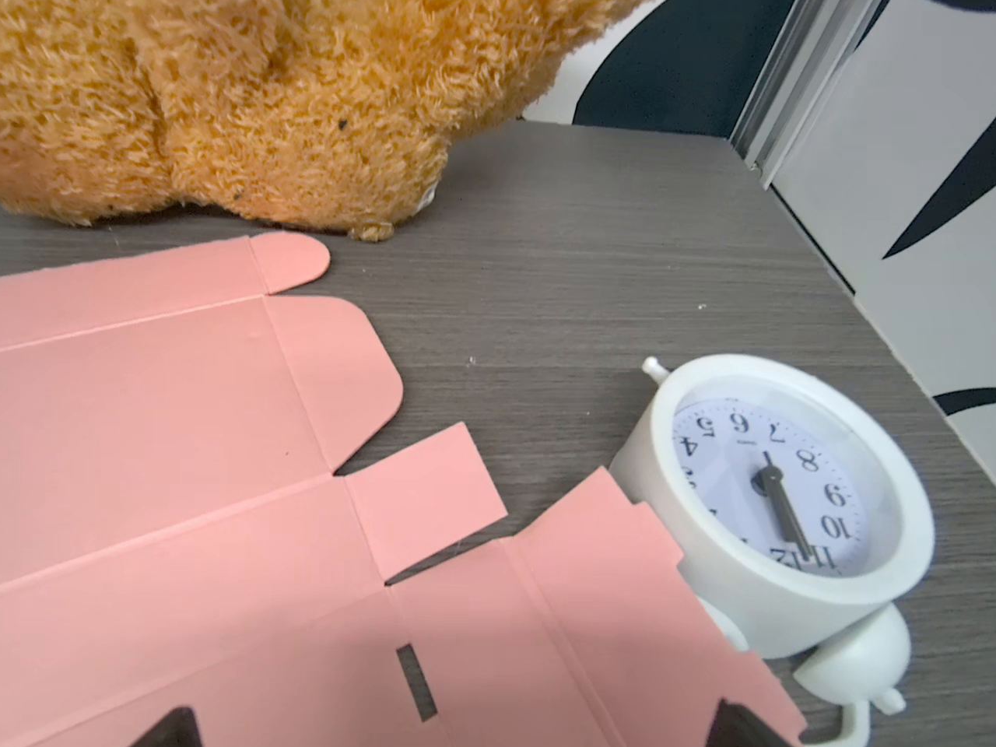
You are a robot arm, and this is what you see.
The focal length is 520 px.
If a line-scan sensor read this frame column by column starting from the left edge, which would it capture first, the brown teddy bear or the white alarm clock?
the brown teddy bear

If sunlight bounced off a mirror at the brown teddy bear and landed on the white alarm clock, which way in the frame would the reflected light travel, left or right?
right

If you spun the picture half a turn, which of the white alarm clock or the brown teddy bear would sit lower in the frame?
the brown teddy bear

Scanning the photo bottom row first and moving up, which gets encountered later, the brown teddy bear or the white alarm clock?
the brown teddy bear

